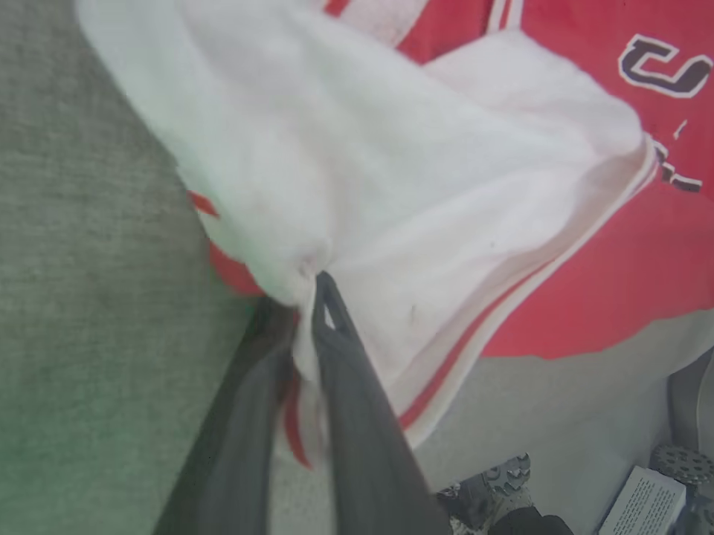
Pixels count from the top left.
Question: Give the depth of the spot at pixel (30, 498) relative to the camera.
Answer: 7.2 centimeters

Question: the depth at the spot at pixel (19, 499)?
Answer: 7.0 centimeters

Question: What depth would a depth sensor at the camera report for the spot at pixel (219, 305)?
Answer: 8.6 centimeters

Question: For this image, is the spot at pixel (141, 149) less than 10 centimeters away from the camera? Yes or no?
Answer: yes

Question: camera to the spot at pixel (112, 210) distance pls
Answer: 6.7 centimeters

